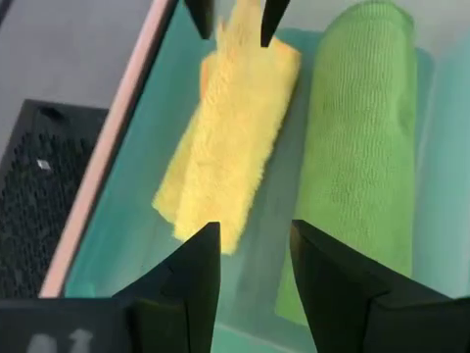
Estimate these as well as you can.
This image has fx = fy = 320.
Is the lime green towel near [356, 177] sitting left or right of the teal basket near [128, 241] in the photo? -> right
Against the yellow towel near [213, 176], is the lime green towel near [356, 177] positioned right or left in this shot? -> right
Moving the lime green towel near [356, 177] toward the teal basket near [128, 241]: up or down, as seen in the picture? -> down
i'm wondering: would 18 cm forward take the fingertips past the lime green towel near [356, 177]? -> Yes
